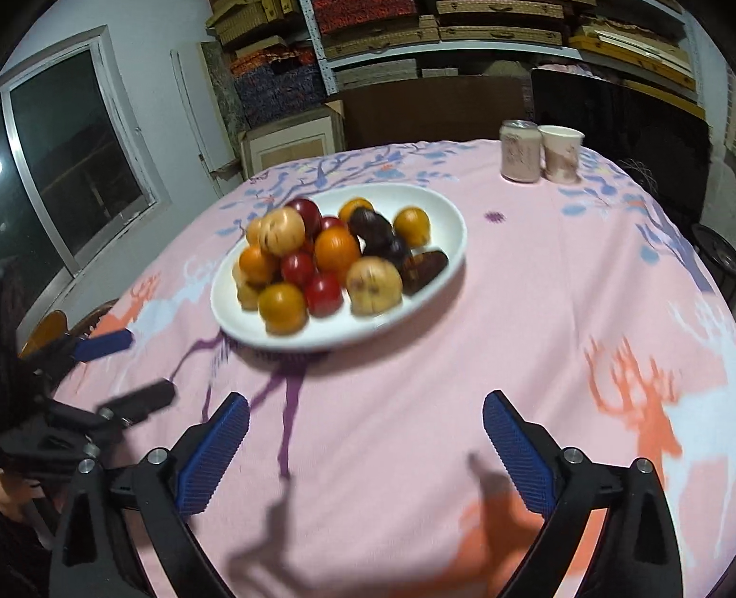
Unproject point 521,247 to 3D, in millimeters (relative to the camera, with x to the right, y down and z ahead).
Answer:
(153, -53, 263)

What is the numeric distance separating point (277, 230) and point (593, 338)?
246 millimetres

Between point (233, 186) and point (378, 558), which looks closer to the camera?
point (378, 558)

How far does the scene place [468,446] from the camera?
14.3 cm

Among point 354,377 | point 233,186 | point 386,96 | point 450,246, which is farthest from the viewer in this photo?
point 233,186

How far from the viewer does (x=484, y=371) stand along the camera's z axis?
0.177 m

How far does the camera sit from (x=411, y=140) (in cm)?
118.6

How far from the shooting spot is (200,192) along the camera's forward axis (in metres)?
1.313

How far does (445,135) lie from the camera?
112.2 centimetres

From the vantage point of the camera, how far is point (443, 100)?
102.8 cm

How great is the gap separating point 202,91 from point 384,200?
1.572 meters

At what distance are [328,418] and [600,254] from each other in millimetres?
288

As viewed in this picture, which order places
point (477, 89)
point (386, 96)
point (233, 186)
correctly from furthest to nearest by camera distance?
point (233, 186) > point (386, 96) > point (477, 89)

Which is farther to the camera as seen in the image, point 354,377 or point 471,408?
point 354,377

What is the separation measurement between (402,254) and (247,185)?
0.556 metres

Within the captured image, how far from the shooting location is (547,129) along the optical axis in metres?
0.332

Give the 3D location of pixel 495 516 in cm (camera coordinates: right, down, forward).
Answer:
(6.5, 11.0, 10.9)

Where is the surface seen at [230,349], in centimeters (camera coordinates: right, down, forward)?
(-12.4, 4.4, 24.2)

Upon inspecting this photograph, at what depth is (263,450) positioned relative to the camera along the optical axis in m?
0.169

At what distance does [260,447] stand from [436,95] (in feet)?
4.438

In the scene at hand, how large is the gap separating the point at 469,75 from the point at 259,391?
1.334 metres

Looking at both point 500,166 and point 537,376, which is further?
point 500,166

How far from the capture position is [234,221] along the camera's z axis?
0.479 meters
